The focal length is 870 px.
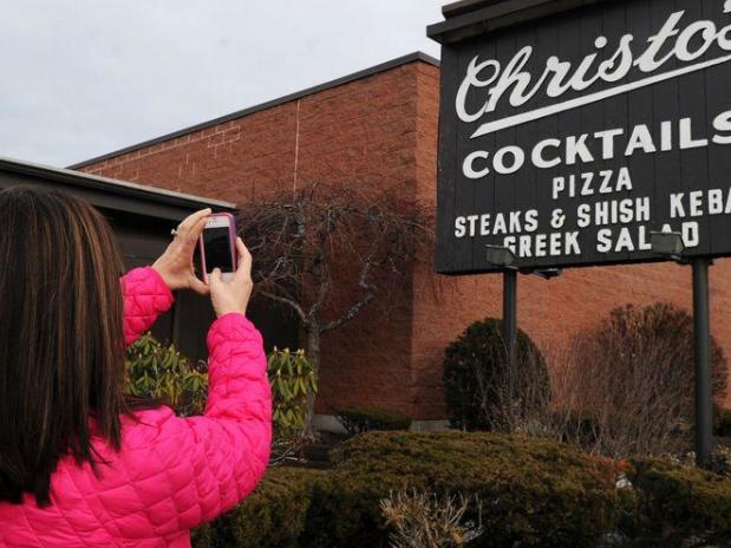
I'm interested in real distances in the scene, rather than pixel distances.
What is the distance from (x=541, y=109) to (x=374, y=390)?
5376mm

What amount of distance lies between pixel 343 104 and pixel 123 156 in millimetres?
7865

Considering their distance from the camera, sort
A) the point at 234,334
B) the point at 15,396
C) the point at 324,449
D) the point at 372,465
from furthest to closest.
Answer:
the point at 324,449, the point at 372,465, the point at 234,334, the point at 15,396

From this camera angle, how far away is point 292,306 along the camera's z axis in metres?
13.0

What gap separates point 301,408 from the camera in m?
8.42

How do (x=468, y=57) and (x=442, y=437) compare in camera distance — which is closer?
(x=442, y=437)

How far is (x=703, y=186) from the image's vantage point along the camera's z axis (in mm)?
8176

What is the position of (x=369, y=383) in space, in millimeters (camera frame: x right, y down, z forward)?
(52, 1643, 13125)

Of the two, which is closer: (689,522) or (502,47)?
(689,522)

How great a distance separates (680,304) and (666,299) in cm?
67

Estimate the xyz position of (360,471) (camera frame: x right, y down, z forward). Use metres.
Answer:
(-0.03, 1.16, 5.12)

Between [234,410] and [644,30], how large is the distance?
828 centimetres

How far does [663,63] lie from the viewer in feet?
28.3

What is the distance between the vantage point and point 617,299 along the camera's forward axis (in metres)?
17.2

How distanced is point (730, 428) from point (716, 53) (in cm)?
1065

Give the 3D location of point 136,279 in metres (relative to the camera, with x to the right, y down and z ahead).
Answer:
(-0.55, 0.01, 2.08)

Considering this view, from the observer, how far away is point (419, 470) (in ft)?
16.7

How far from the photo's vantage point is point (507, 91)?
9.69 metres

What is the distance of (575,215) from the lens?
9026 millimetres

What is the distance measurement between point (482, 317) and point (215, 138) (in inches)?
266

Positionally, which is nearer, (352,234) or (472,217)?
(472,217)

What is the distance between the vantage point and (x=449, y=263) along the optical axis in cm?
998

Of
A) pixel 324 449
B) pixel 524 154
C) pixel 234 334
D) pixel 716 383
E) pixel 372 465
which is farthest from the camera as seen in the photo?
pixel 716 383
